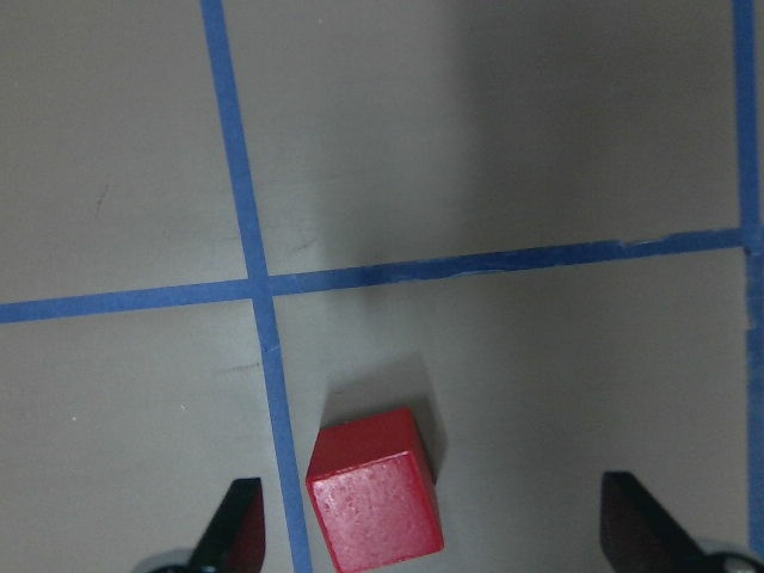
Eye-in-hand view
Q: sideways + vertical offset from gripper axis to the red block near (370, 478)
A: Move the gripper 18 mm to the left and 28 mm down.
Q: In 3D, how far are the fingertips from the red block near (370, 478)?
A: I estimate 73 mm.
